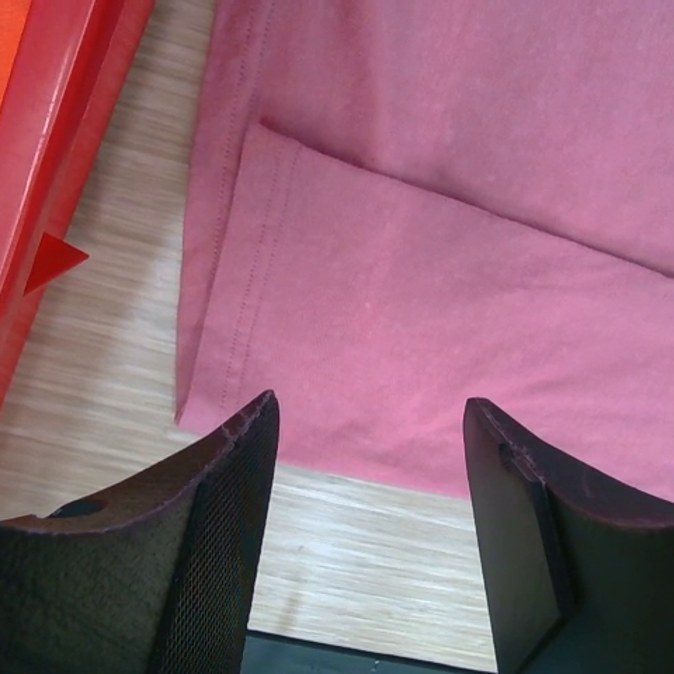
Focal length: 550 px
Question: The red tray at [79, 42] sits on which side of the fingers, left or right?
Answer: Easy: left.

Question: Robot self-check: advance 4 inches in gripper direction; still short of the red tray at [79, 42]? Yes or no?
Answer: no

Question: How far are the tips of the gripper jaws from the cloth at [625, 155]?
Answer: It's 142 millimeters.

